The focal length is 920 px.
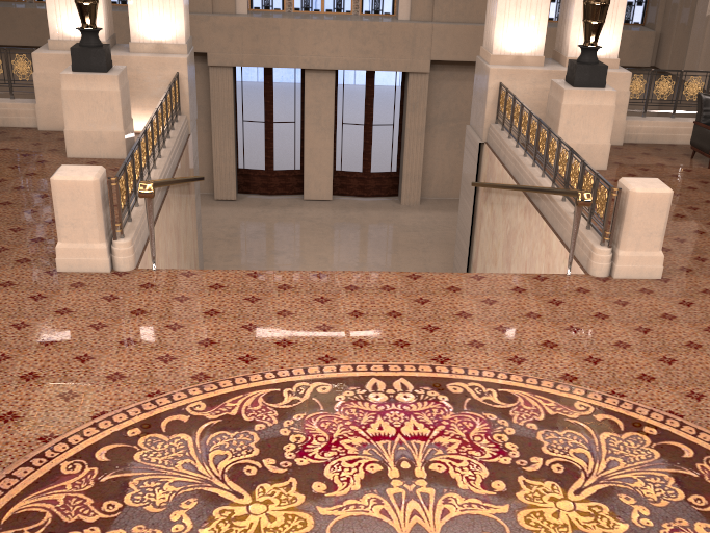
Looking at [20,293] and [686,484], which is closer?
[686,484]

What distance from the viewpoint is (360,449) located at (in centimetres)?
546

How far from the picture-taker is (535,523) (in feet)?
15.8

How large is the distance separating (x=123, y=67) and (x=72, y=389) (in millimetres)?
6462

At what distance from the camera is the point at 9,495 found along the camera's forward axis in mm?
4901

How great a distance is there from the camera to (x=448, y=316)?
7338 millimetres

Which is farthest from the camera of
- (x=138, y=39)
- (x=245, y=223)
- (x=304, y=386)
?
(x=245, y=223)

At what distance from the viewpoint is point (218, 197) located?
1996cm

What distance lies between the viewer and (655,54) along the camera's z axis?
776 inches

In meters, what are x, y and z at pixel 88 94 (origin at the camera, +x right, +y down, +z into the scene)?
(-3.09, -1.96, 11.10)

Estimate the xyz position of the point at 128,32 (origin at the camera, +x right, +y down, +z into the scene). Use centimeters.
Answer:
(-439, -445, 1870)

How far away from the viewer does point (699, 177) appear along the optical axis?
38.2ft

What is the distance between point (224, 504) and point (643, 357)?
3.49m

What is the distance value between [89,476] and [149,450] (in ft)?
1.32

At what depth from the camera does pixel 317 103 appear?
1952 centimetres

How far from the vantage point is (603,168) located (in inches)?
464

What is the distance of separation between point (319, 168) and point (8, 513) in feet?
51.3

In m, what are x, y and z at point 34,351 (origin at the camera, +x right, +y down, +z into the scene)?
(-2.27, 0.60, 6.51)

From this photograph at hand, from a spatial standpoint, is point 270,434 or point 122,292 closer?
point 270,434

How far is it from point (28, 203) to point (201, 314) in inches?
133

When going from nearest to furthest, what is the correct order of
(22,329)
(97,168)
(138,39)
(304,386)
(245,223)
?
(304,386), (22,329), (97,168), (138,39), (245,223)

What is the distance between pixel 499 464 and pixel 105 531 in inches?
89.9

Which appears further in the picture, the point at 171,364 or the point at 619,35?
the point at 619,35
